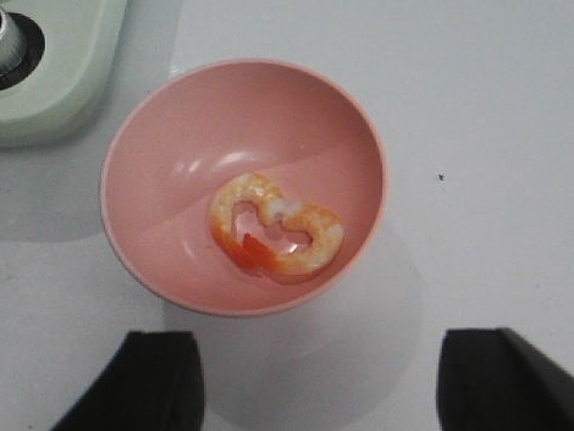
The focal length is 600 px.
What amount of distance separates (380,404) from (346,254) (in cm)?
7.6

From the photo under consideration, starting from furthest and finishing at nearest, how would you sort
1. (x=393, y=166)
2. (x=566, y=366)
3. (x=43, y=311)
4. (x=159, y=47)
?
(x=159, y=47), (x=393, y=166), (x=43, y=311), (x=566, y=366)

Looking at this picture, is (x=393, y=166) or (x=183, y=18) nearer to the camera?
(x=393, y=166)

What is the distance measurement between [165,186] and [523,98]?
21.8cm

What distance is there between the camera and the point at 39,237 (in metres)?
0.34

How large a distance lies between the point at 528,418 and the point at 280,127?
25.8 cm

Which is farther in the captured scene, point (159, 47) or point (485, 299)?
point (159, 47)

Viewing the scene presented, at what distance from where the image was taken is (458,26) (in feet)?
1.26

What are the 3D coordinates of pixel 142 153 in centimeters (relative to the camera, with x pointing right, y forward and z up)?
(-7.3, 30.6, 3.1)

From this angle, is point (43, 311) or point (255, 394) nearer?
point (255, 394)

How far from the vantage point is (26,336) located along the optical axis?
1.044ft

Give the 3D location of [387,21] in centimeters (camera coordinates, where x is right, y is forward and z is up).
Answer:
(6.5, 38.9, 12.6)

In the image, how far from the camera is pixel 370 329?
0.31 meters

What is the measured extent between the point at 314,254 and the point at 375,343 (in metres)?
0.06

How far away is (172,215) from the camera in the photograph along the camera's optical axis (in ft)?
1.06

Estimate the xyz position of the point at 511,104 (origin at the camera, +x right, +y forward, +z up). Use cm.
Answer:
(13.5, 35.9, 6.7)

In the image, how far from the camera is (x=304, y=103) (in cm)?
31.6

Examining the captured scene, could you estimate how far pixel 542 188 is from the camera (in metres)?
0.34

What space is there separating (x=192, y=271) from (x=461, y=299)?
14.1 cm

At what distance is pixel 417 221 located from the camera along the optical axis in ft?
1.09

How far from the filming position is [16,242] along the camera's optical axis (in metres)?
0.34

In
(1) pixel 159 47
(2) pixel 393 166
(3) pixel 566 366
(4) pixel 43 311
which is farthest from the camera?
(1) pixel 159 47

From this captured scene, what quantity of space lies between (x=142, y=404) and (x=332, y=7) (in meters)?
0.35
